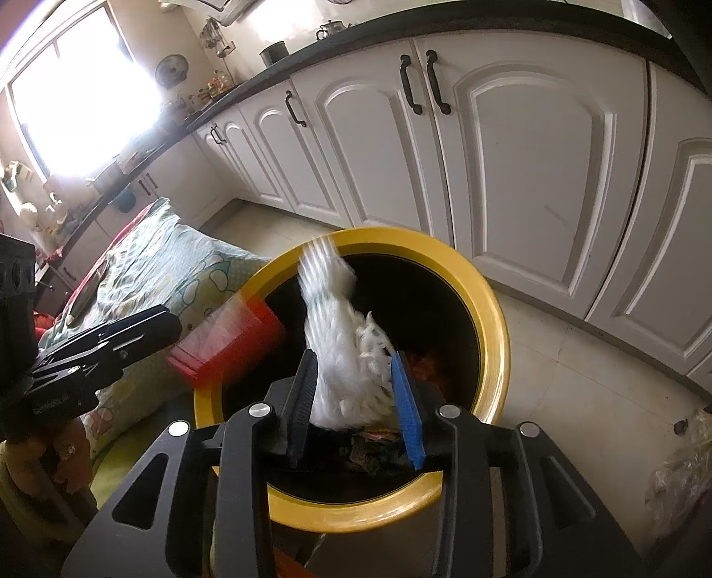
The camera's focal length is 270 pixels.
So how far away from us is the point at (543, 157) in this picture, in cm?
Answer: 33.0
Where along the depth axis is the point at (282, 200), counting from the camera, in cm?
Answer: 121.6
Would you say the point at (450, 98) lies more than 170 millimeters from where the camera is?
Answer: yes
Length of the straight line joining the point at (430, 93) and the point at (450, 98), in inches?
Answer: 1.5
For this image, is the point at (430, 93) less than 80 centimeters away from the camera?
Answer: yes
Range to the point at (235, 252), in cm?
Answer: 29.5
